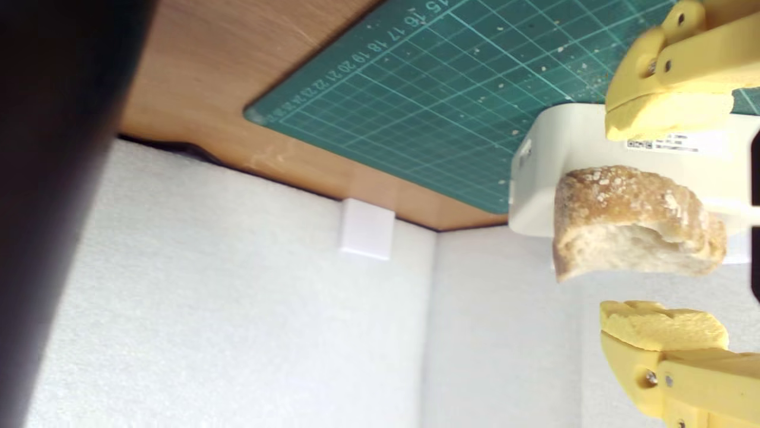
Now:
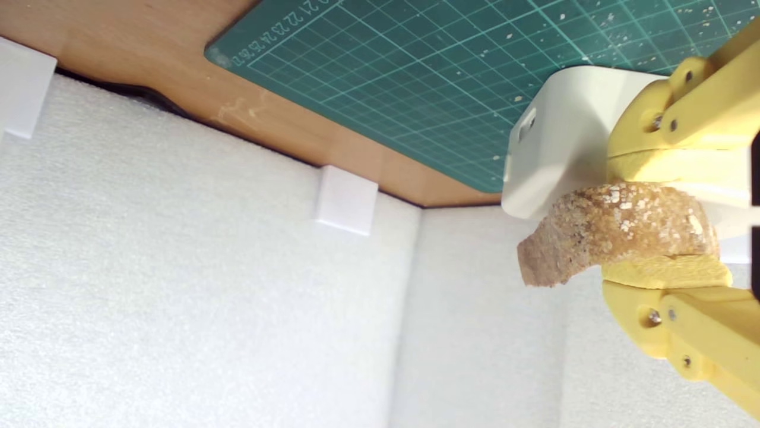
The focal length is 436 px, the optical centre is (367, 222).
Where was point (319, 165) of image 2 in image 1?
[341, 199]
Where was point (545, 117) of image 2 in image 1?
[539, 147]
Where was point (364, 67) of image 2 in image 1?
[379, 115]
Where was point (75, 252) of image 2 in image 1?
[130, 290]
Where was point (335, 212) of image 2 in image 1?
[357, 240]
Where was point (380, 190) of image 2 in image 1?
[397, 218]
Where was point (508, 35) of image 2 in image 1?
[500, 85]
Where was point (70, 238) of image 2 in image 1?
[127, 278]
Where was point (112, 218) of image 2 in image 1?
[162, 258]
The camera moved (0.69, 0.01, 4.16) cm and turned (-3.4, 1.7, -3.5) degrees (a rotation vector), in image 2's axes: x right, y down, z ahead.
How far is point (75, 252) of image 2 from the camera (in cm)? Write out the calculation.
Match in image 1: (130, 290)
Lens distortion: small
With the camera's turn undone = (130, 290) rotated by (3.4, -1.7, 3.5) degrees = (112, 250)
Shift in x = 112 - 75 = 37 px
Pixels from centre = 112 - 367 = -255 px
Depth = (focal length × move right - pixels from centre × move ahead) / shift = (436 × 0.69 - (-255) × 4.16) / 37 = (300.84 - (-1060.8)) / 37 = 1361.64 / 37 = 36.8 cm
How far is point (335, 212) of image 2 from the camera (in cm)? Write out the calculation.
Match in image 1: (357, 240)
Lens distortion: small
With the camera's turn undone = (357, 240) rotated by (3.4, -1.7, 3.5) degrees = (344, 213)
Shift in x = 344 - 335 = 9 px, too small to triangulate
Estimated depth ≈ 51.6 cm
